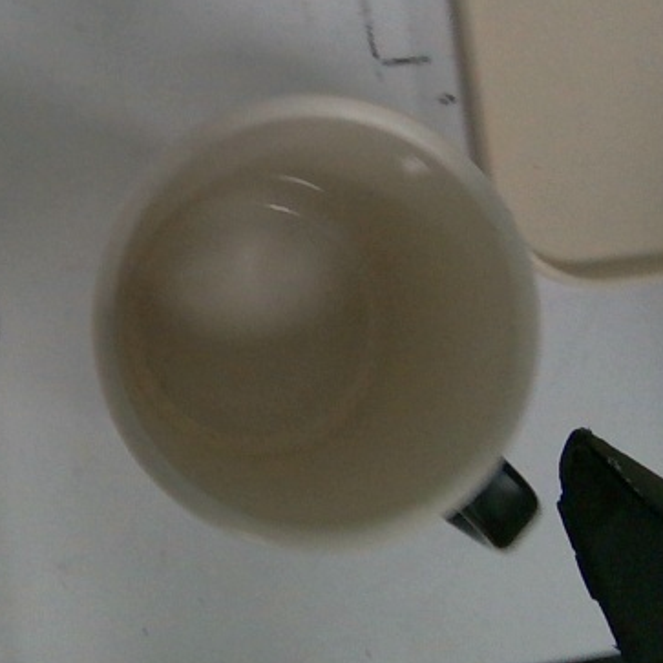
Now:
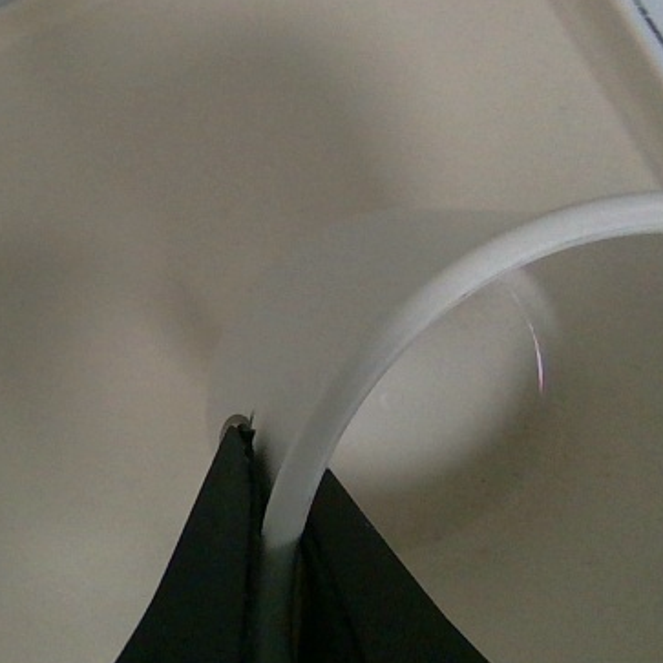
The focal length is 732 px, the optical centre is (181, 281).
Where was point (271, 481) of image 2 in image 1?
on the gripper
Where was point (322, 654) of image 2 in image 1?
on the gripper
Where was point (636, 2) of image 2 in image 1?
out of view
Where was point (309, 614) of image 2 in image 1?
on the gripper
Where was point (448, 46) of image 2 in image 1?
out of view
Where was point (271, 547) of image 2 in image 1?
on the gripper
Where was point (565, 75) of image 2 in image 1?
out of view
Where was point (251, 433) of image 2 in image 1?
on the gripper
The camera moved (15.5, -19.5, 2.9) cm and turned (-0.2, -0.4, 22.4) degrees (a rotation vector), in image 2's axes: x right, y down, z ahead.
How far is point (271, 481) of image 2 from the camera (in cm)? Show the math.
In image 1: it moves with the camera, so can't triangulate
Estimated depth ~ 8.1 cm
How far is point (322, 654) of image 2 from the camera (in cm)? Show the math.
In image 1: it moves with the camera, so can't triangulate
Estimated depth ~ 7.2 cm
